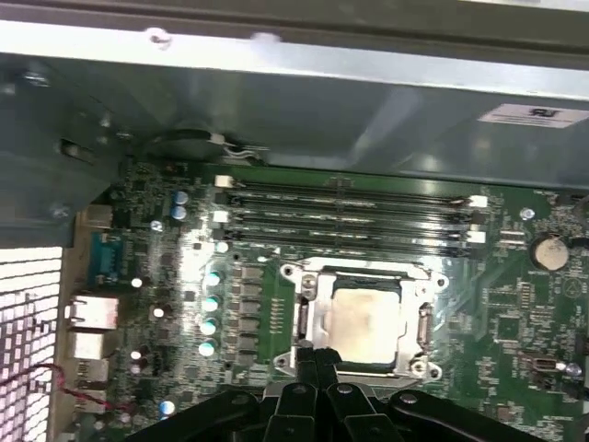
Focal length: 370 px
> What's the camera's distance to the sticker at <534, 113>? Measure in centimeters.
11.5 centimeters
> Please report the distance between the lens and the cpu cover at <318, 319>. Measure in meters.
0.216 meters
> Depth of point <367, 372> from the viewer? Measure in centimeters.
21.7 centimeters
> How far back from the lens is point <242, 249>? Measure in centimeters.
22.3 centimeters
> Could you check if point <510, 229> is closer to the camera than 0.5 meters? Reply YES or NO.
YES
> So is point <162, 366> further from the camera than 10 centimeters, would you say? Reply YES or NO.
YES
